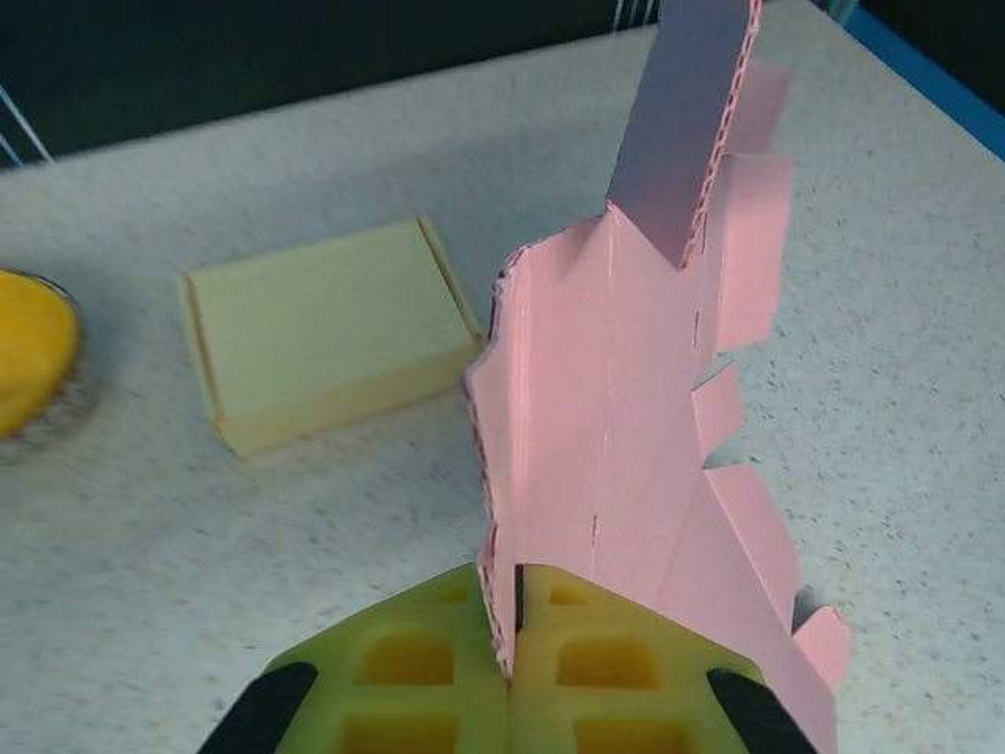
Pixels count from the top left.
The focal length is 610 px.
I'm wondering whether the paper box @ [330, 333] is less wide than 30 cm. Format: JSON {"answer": true}
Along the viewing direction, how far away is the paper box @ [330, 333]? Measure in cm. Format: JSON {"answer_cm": 34.3}
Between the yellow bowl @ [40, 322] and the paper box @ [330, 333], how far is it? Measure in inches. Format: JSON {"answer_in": 5.9}
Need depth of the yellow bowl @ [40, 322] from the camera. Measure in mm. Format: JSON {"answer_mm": 320}
